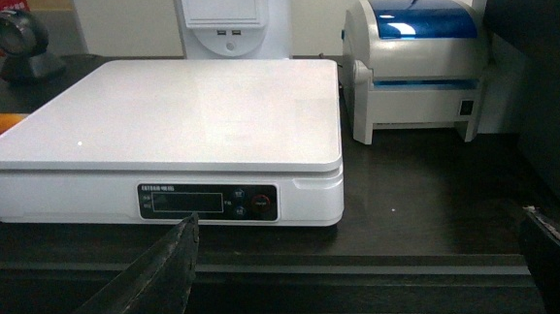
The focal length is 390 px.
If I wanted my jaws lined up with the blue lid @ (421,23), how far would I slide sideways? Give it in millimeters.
116 mm to the right

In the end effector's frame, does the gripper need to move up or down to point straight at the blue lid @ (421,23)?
down

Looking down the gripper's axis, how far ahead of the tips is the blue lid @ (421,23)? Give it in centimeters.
42.5 cm

